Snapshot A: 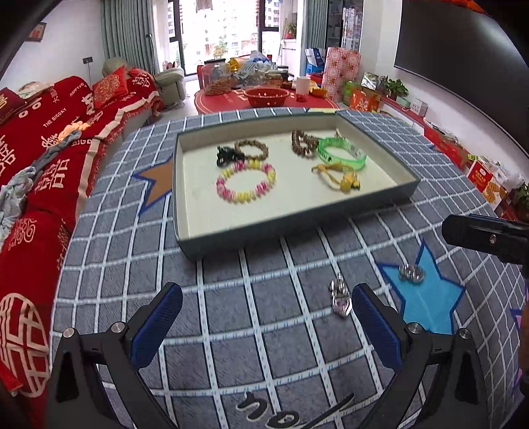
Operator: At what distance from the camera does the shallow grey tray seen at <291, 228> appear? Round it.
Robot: 0.18 m.
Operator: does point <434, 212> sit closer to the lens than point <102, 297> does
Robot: No.
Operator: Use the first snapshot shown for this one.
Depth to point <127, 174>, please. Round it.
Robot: 0.27 m.
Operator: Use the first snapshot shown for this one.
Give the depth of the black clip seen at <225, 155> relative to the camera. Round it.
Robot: 0.25 m.
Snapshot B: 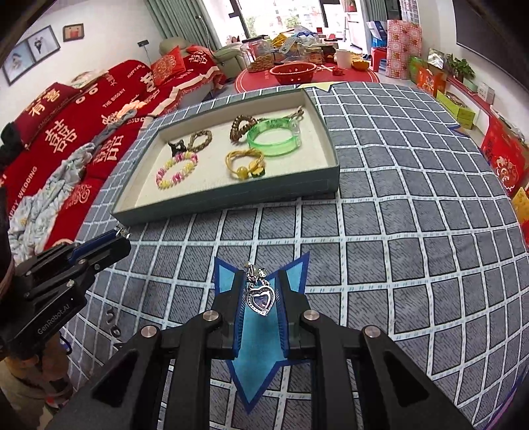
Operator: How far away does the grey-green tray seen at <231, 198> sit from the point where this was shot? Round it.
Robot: 0.20 m.
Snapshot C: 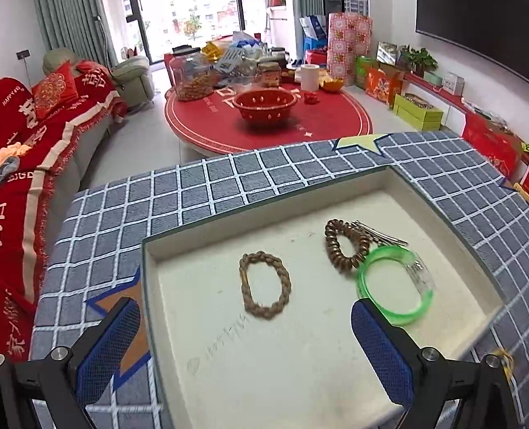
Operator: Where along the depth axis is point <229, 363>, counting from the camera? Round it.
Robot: 0.17 m.
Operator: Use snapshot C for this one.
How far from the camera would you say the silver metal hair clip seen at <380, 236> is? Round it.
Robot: 0.24 m.
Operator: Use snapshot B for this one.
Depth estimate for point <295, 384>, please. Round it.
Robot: 0.11 m.
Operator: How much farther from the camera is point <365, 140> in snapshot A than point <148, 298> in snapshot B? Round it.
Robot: 0.11 m.
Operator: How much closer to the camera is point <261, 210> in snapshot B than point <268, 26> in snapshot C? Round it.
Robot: 3.31 m.
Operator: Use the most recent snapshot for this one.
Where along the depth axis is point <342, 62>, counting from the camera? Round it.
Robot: 2.06 m.
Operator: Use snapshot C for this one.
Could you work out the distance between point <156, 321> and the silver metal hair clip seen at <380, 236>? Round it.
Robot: 0.22 m.
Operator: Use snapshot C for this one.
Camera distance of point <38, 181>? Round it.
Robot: 0.68 m.
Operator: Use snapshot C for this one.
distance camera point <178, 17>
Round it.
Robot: 3.14 m.
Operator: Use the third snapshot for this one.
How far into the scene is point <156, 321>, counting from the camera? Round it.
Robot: 0.18 m.
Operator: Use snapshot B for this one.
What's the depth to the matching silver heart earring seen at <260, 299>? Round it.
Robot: 0.12 m.
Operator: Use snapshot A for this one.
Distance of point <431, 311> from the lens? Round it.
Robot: 0.14 m.
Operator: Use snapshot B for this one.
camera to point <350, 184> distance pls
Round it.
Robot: 0.19 m.
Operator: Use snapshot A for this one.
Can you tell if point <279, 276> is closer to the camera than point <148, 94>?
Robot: Yes.
